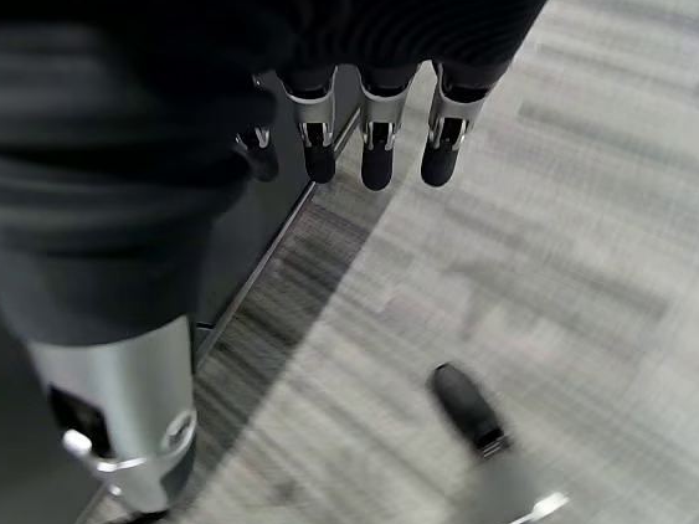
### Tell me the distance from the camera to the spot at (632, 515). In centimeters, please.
48 centimetres

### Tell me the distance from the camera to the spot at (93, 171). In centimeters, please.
5 centimetres

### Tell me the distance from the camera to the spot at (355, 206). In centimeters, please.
69 centimetres

